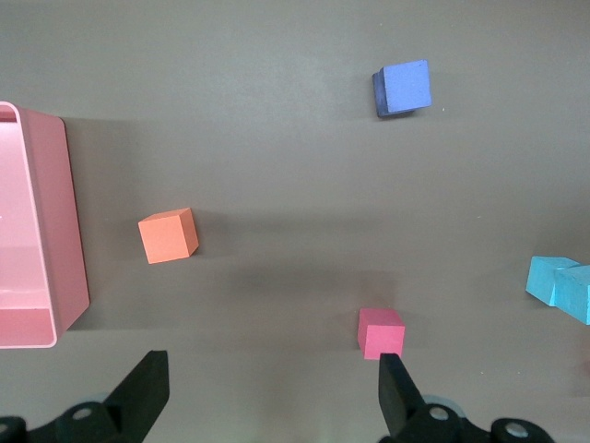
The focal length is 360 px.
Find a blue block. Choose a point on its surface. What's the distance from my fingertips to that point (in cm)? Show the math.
Where the fingertips would meet: pixel (275, 360), depth ≈ 16.4 cm
Blue block: pixel (400, 85), depth ≈ 46.4 cm
Forward = object depth - fingertip depth = 46.4 - 16.4 = 30.0 cm
Right of the fingertips ≈ 14.4 cm
Down from the fingertips ≈ -24.5 cm
Distance = √(forward² + right² + down²) = √(30.0² + 14.4² + (-24.5)²) = 41.3 cm
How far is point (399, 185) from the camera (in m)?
0.553
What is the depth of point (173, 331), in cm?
60.0
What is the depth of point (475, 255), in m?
0.583
